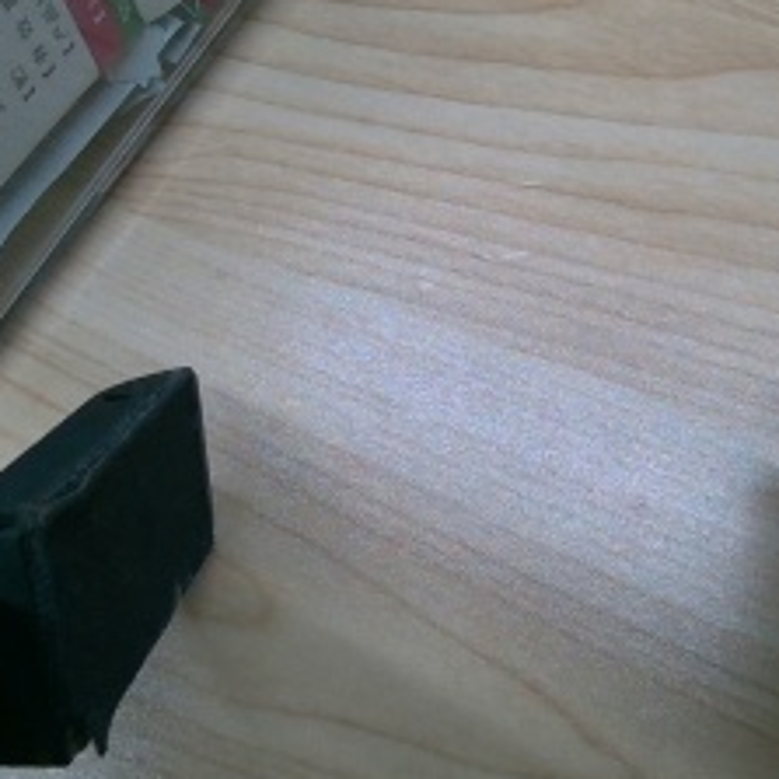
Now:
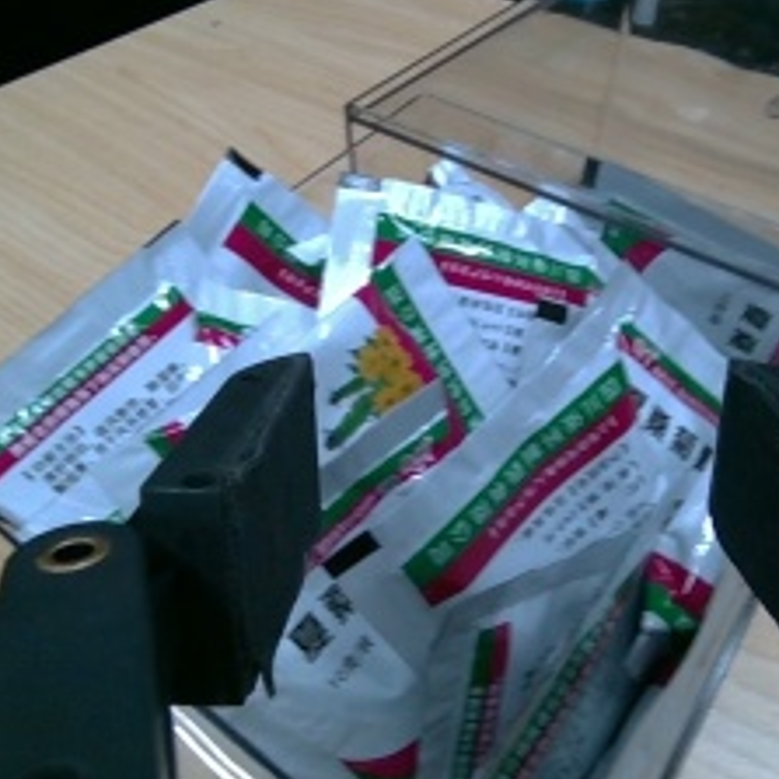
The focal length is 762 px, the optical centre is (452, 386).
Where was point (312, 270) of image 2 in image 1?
out of view
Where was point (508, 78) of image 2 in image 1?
out of view
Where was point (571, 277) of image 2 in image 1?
out of view
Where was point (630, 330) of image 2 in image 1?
out of view
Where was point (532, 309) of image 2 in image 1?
out of view
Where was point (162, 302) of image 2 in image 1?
out of view
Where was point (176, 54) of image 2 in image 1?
out of view
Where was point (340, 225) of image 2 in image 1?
out of view
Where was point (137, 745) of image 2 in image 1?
on the gripper
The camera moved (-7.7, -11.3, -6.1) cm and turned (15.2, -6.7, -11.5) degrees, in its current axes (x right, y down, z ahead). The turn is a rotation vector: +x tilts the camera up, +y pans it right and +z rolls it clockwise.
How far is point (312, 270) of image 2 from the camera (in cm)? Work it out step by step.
Match in image 1: out of view, so can't triangulate
Depth by eye ~ 19.6 cm
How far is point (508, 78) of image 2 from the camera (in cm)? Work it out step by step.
Match in image 1: out of view, so can't triangulate
Depth by eye ~ 27.4 cm
